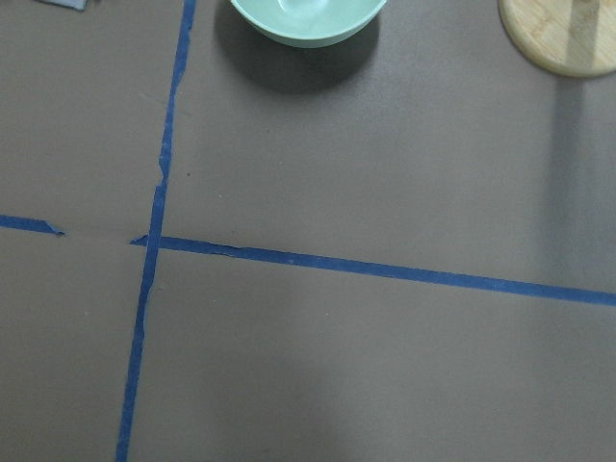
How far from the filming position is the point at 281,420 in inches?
14.02

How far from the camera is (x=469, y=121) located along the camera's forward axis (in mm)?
362

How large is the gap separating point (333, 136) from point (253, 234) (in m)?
0.103

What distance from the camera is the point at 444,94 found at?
1.190 feet

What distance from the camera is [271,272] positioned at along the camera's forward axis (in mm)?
360

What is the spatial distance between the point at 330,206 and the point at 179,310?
14.8cm

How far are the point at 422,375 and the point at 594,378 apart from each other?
13.7cm

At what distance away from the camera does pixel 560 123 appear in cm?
36.0

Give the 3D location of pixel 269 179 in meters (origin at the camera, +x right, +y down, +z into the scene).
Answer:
(-0.033, -0.041, 0.363)

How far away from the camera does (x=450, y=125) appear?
362 millimetres

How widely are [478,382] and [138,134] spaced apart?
1.117ft

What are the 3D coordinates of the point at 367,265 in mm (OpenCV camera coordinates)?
(47, 29, 359)

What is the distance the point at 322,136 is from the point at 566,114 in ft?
0.651

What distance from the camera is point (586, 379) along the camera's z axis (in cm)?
35.3

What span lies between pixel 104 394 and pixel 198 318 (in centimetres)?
9.7

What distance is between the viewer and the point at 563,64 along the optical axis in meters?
0.357

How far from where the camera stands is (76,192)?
1.192 feet

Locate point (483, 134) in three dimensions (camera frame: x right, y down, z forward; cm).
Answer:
(14.1, -7.7, 36.1)
